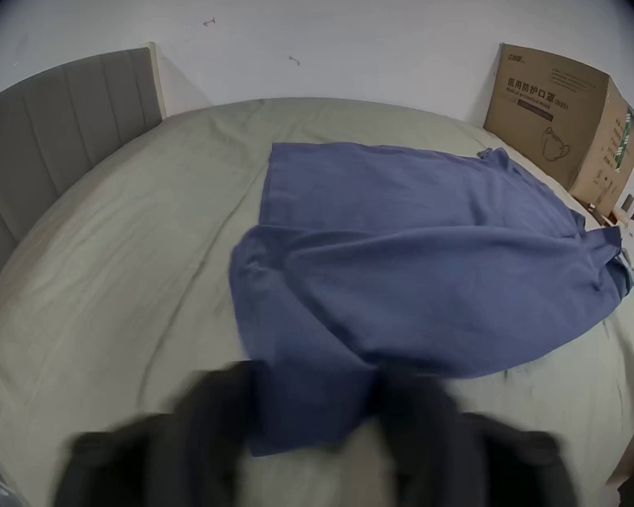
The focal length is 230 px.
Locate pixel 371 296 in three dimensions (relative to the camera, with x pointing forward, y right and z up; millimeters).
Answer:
(159, 38, -30)

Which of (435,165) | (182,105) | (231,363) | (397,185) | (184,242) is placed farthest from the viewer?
(182,105)

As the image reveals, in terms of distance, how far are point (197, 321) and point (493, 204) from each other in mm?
371

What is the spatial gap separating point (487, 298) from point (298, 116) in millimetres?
564

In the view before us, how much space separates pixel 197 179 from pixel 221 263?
0.17 meters

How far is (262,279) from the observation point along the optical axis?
0.17 m

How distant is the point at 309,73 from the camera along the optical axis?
2.470ft

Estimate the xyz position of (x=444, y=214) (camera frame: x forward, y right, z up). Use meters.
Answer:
(0.225, 0.138, 0.044)

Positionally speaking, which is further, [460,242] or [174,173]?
[174,173]

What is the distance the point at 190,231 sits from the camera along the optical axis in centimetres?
19.7

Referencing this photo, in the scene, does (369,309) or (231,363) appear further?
(369,309)

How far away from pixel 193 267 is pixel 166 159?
31.6 centimetres

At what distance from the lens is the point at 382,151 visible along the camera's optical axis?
0.35 m

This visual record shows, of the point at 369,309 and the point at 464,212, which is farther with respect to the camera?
the point at 464,212

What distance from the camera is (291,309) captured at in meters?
0.15

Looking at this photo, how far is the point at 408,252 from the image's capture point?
18.6 cm

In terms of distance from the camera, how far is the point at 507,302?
15.8cm

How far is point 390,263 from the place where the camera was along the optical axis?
0.18 meters

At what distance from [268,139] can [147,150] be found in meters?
0.30

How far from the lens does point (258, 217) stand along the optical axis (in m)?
0.21

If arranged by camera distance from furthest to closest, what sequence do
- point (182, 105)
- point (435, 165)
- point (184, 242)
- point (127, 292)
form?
1. point (182, 105)
2. point (435, 165)
3. point (184, 242)
4. point (127, 292)

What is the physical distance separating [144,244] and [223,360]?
150mm

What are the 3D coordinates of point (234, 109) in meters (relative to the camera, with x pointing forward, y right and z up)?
(0.655, -0.275, 0.491)
